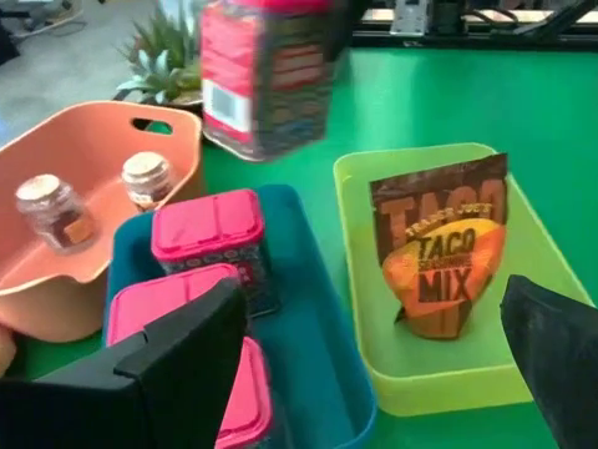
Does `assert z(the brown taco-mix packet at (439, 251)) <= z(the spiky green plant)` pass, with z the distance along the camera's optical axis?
yes
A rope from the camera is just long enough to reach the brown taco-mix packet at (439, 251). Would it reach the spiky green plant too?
no
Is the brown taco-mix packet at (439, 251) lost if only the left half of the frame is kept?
yes
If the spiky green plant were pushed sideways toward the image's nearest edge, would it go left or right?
left
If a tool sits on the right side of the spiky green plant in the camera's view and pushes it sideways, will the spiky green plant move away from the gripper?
yes
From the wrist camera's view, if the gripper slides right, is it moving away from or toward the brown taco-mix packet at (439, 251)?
toward
